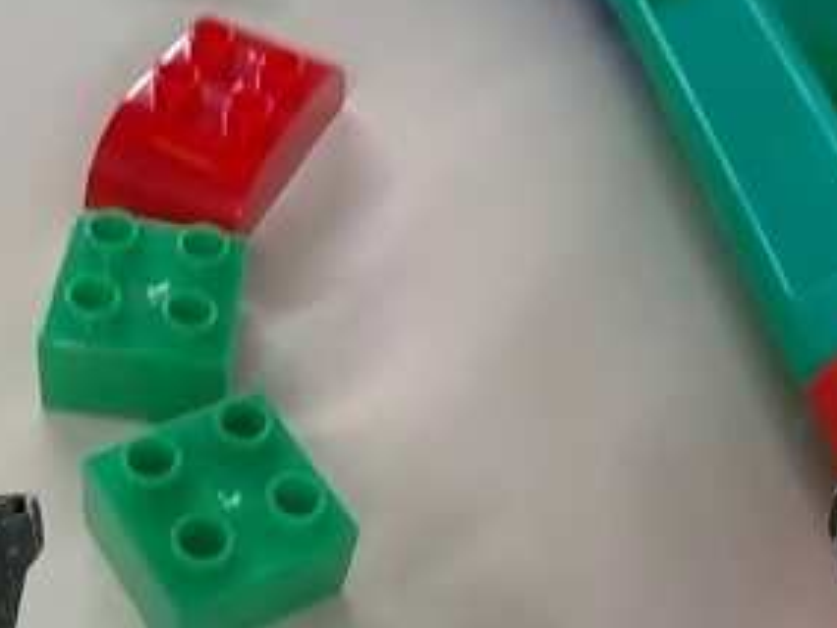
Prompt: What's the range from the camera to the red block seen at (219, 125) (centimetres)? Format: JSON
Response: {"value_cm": 22.1}

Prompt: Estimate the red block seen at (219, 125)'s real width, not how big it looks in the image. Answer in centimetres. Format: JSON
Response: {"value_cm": 3.4}

